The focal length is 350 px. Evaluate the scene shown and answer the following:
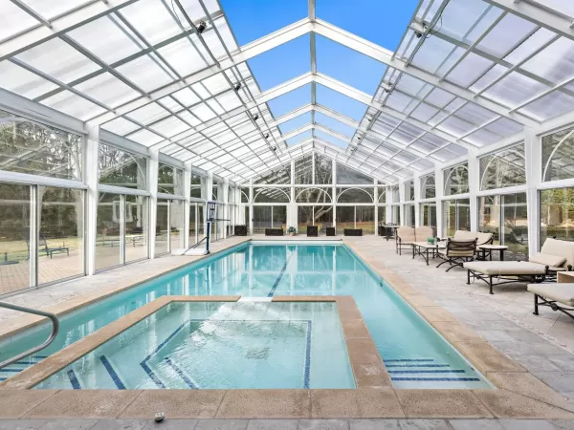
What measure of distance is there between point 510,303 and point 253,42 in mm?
7210

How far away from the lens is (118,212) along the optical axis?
8.87 m

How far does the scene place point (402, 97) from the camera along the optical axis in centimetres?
923

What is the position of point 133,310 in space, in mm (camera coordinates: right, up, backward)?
(-2297, -1437, -5465)

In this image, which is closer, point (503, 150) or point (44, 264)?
point (44, 264)

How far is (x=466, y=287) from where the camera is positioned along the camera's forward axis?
5.87m

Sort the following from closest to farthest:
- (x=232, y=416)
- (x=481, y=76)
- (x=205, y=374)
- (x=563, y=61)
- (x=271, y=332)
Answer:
1. (x=232, y=416)
2. (x=205, y=374)
3. (x=271, y=332)
4. (x=563, y=61)
5. (x=481, y=76)

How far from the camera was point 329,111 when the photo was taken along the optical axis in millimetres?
13378

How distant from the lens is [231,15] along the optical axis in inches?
265

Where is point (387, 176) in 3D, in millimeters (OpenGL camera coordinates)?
(5755, 2195, -19354)

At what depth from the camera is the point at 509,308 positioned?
4.48 metres

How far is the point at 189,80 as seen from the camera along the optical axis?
756cm

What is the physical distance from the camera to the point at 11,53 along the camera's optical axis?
4.80 meters

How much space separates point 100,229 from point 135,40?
14.0 feet

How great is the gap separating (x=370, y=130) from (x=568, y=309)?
386 inches

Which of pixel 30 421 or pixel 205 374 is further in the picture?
pixel 205 374

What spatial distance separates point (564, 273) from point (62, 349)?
6445mm

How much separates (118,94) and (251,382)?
6.20 meters

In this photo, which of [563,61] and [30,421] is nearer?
[30,421]

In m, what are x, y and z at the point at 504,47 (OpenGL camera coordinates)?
(3.62, 2.79, -5.52)

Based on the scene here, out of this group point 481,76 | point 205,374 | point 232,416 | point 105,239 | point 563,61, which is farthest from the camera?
point 105,239

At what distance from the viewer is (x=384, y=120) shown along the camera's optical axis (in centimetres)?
1139

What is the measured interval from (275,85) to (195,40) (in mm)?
4103
